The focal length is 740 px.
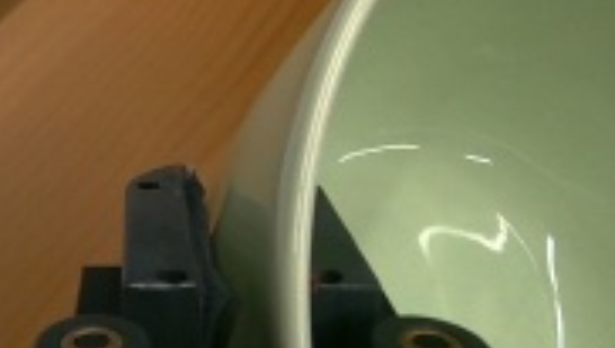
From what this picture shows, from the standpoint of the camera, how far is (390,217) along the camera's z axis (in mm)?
161

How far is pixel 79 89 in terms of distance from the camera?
222 millimetres

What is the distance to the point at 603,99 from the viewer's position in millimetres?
164

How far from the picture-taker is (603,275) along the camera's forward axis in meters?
0.176

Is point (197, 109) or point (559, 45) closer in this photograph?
point (559, 45)

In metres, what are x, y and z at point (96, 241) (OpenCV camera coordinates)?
(-0.061, 0.020, 0.206)

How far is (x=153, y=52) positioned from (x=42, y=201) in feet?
0.217

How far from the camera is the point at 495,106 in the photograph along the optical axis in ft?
0.553

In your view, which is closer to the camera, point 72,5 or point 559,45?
point 559,45

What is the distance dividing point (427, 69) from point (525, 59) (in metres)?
0.020

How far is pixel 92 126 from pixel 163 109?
0.98 inches

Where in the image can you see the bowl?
(579,126)

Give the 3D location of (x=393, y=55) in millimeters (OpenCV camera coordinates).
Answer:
(15, -22, 144)

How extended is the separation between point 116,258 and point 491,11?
12.0 centimetres

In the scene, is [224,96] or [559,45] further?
[224,96]

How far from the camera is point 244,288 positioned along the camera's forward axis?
0.082 meters

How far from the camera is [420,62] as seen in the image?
151mm

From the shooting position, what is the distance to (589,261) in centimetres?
17.7
